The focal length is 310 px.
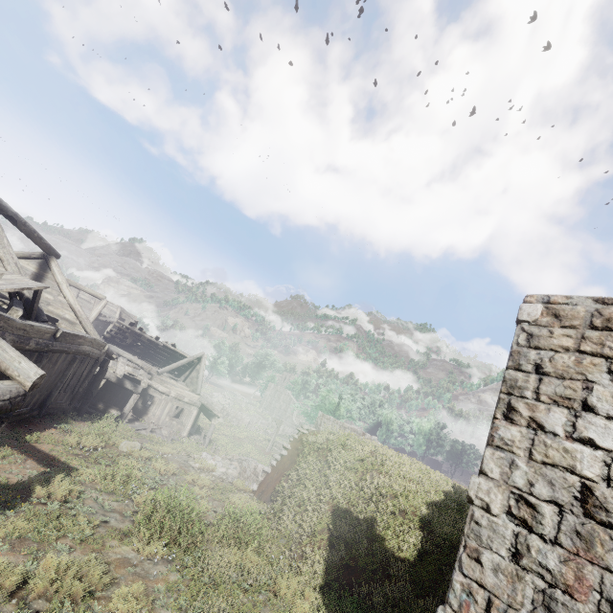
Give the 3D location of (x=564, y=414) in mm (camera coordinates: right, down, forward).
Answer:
(2813, 1174, 3340)

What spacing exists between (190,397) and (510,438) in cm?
2402

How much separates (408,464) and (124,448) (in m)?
10.6

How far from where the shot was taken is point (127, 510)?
763cm

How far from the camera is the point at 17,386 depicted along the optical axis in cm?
590

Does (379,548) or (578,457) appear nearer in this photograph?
(578,457)

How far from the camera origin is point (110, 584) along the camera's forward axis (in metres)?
5.22

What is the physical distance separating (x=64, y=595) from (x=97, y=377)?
1383 cm

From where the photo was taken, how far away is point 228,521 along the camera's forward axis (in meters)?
8.65

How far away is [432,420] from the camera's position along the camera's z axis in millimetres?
54438

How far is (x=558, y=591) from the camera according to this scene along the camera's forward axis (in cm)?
273

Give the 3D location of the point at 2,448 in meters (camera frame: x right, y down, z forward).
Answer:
(-8.39, 3.93, 8.46)

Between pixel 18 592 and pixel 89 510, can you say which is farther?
pixel 89 510

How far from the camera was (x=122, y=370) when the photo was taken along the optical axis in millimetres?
19344

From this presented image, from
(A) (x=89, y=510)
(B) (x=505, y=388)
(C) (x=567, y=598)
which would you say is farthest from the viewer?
(A) (x=89, y=510)

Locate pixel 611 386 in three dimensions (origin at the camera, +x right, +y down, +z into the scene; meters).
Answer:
(3.21, 0.84, 3.22)

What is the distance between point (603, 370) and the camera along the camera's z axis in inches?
131

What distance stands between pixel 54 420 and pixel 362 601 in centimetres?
1232

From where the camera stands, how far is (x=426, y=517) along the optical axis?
27.1ft

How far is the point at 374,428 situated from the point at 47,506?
54.9 meters

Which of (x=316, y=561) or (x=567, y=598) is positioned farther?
(x=316, y=561)

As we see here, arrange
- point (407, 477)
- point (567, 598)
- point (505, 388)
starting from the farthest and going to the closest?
point (407, 477)
point (505, 388)
point (567, 598)

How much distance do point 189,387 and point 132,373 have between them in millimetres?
8135
